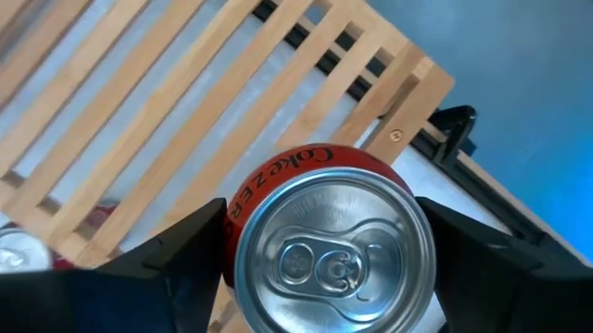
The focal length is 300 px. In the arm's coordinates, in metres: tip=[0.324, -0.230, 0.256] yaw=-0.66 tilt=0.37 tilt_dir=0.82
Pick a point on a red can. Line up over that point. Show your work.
Red can: pixel (334, 259)
Going straight down, the gripper lands at: (324, 217)
Error right in the picture ≈ -0.001 m
Error up in the picture ≈ -0.007 m
Picture right, in the arm's axes = (cos(yaw), sin(yaw)) = (cos(-0.66), sin(-0.66)) = (0.790, -0.613)
Picture up, in the arm's axes = (-sin(yaw), cos(yaw)) = (0.613, 0.790)
Move = error right × picture right + error up × picture up = -0.001 × (0.790, -0.613) + (-0.007) × (0.613, 0.790) = (-0.005, -0.005) m
Target = tip + move = (0.324, -0.230) + (-0.005, -0.005) = (0.319, -0.235) m
Distance to move = √((-0.005)² + (-0.005)²) = 0.007 m
Lined up before moving (within 0.02 m)? 0.007 < 0.02, so yes
